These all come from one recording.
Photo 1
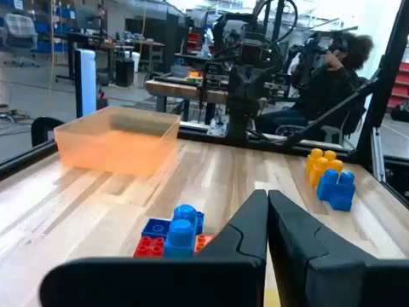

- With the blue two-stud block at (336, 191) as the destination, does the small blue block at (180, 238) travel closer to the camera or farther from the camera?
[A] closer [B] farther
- [B]
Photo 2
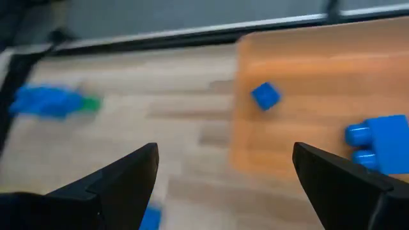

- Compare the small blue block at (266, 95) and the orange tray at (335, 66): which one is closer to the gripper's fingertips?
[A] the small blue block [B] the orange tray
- [A]
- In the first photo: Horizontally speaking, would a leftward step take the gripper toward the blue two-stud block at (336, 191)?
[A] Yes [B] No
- [B]
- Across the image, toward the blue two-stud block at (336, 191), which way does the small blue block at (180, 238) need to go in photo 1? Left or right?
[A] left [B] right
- [B]
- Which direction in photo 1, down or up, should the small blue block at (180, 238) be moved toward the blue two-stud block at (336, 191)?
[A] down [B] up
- [B]
